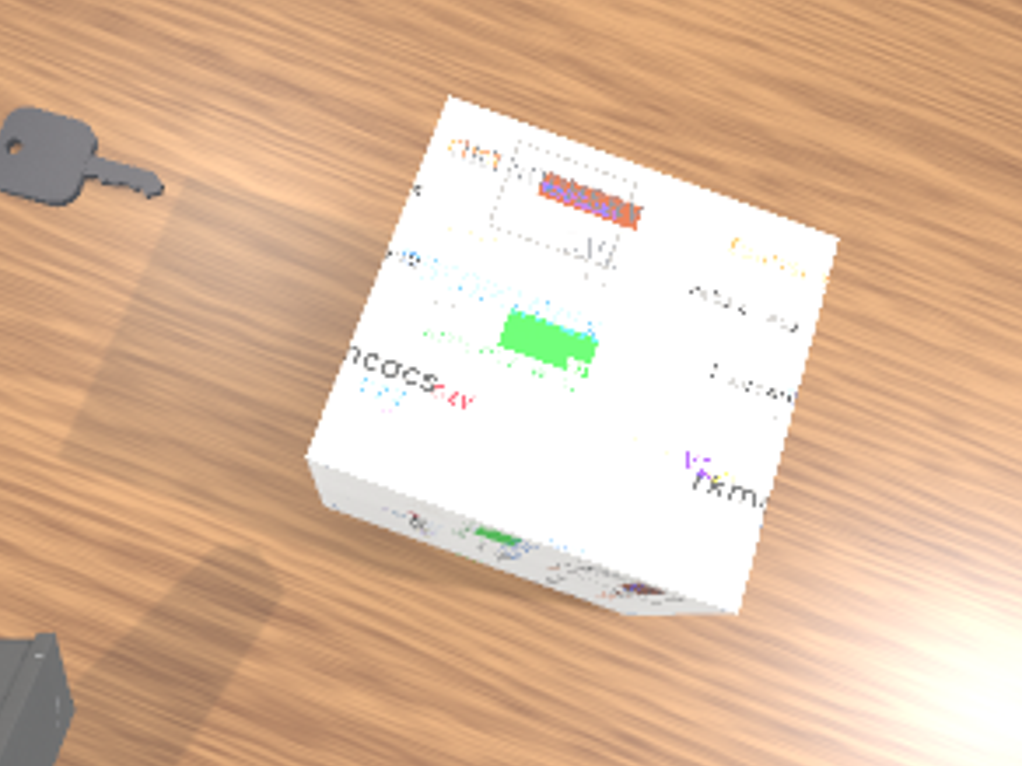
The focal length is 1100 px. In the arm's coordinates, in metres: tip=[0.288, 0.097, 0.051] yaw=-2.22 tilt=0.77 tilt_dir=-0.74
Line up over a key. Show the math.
Key: pixel (57, 159)
Where the gripper would land if lowered vertically: (459, 641)
Offset right in the picture ≈ -0.096 m
Offset up in the picture ≈ 0.112 m
Picture right, in the arm's axes = (cos(yaw), sin(yaw)) = (cos(-2.22), sin(-2.22)) = (-0.605, -0.797)
Picture up, in the arm's axes = (-sin(yaw), cos(yaw)) = (0.797, -0.605)
Move = offset right × picture right + offset up × picture up = -0.096 × (-0.605, -0.797) + 0.112 × (0.797, -0.605) = (0.147, 0.009) m
Goal = tip + move = (0.288, 0.097) + (0.147, 0.009) = (0.435, 0.106) m
Distance to move = √(0.147² + 0.009²) = 0.147 m
Lined up to begin with (within 0.02 m)? 0.147 ≥ 0.02, so no
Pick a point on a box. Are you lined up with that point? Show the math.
Box: pixel (575, 369)
Where the gripper would land if lowered vertically: (459, 641)
Offset right in the picture ≈ 0.013 m
Offset up in the picture ≈ 0.045 m
Picture right, in the arm's axes = (cos(yaw), sin(yaw)) = (cos(-2.22), sin(-2.22)) = (-0.605, -0.797)
Picture up, in the arm's axes = (-sin(yaw), cos(yaw)) = (0.797, -0.605)
Move = offset right × picture right + offset up × picture up = 0.013 × (-0.605, -0.797) + 0.045 × (0.797, -0.605) = (0.028, -0.038) m
Goal = tip + move = (0.288, 0.097) + (0.028, -0.038) = (0.316, 0.059) m
Distance to move = √(0.028² + (-0.038)²) = 0.047 m
Lined up (within 0.02 m)? 0.047 ≥ 0.02, so no
